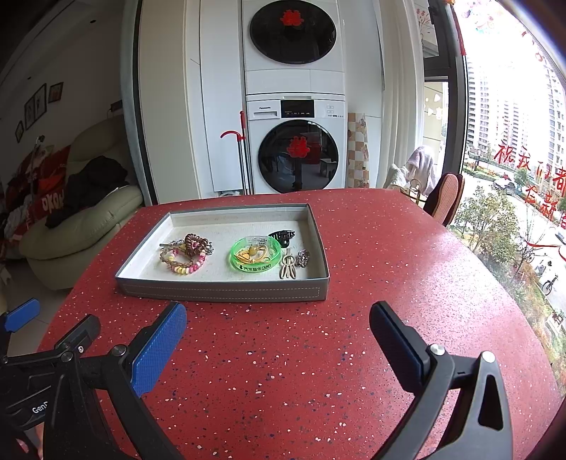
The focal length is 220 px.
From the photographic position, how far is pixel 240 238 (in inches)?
14.73

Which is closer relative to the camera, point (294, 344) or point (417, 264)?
point (294, 344)

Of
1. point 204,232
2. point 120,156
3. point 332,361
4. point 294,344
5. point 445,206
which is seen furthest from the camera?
point 120,156

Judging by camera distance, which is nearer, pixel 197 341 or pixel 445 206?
pixel 197 341

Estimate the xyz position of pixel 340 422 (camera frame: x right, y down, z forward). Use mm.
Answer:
(53, 151, 130)

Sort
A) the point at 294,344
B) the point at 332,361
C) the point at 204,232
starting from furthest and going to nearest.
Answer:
1. the point at 204,232
2. the point at 294,344
3. the point at 332,361

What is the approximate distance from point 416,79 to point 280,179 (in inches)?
40.59

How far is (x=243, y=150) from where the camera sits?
3.425 ft

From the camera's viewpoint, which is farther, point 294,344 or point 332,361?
point 294,344

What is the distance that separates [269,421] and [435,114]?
1.580 meters

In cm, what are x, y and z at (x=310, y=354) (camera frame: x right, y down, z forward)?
(3.3, 11.1, 19.3)

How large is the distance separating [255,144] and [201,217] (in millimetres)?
940

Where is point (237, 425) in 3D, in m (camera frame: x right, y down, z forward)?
(-0.033, 0.155, 0.132)

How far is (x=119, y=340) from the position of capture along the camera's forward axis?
0.643ft

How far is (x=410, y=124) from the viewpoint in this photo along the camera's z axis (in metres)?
0.864

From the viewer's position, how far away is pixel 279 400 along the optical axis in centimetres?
15.4

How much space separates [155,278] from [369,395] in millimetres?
317

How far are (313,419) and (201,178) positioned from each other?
3.830 ft

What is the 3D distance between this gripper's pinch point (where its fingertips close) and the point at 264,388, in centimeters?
10.3

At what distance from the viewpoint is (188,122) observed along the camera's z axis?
86.2 cm

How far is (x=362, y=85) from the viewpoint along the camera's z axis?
1123 millimetres

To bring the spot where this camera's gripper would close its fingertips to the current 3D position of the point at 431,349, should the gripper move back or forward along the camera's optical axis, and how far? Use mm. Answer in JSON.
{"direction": "back", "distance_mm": 69}

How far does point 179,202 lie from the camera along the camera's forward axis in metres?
0.557

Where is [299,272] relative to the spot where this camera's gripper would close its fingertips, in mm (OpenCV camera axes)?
(29, 5, 164)

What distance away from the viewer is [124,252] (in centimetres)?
36.6

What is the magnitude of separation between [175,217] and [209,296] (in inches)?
9.67

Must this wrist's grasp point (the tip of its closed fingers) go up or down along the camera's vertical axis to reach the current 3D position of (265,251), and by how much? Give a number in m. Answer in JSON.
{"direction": "up", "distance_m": 0.023}
